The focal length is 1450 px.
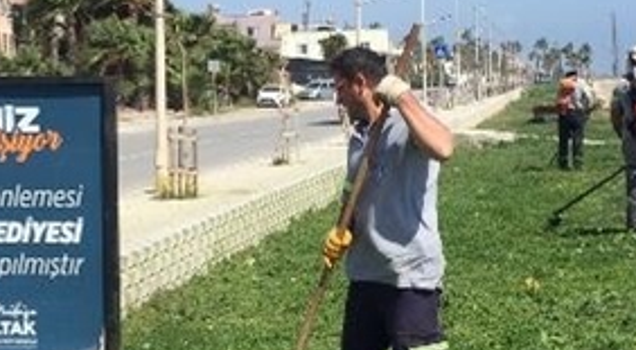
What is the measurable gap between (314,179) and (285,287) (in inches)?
279

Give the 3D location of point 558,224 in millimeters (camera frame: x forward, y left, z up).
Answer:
(14357, -2402, -496)

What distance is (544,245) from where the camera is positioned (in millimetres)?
12865

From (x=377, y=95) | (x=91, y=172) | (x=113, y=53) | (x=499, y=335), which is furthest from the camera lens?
(x=113, y=53)

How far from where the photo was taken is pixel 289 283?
36.6 ft

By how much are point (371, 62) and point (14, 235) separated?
164 centimetres

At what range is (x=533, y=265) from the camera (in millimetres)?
11557

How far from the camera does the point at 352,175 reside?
5.60m

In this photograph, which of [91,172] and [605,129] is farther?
[605,129]

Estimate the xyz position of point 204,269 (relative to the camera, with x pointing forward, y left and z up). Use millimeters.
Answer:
(11666, 912, -761)

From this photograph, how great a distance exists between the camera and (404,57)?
19.4 feet

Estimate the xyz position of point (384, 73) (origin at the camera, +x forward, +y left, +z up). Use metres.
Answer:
(5.48, -0.25, 0.39)

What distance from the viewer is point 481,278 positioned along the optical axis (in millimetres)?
10987

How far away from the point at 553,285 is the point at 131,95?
52.1 meters

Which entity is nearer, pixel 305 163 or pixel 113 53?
pixel 305 163

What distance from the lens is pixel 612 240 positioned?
502 inches

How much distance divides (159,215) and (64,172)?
33.7ft

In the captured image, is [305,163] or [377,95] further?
[305,163]

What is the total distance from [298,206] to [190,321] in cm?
699

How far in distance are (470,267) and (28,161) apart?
7.53m

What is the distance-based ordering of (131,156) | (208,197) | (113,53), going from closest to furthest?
(208,197) → (131,156) → (113,53)

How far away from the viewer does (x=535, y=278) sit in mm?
10757

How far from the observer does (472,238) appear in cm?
1361
